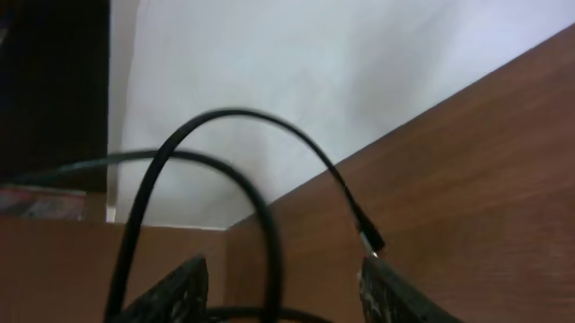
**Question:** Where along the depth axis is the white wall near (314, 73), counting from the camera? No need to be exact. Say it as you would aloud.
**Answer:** Thirty-three centimetres

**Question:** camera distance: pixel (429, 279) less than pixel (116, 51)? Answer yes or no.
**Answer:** No

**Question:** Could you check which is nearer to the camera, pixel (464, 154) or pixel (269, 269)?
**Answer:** Pixel (464, 154)

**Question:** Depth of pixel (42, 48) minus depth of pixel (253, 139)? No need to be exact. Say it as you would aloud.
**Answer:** Thirty-five centimetres

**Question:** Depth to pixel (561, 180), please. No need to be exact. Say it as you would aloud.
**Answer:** Twenty-six centimetres

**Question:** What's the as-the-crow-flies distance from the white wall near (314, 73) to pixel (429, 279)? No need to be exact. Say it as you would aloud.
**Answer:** Twenty-nine centimetres

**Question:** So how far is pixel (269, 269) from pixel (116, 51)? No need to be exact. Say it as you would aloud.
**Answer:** Fifty-eight centimetres

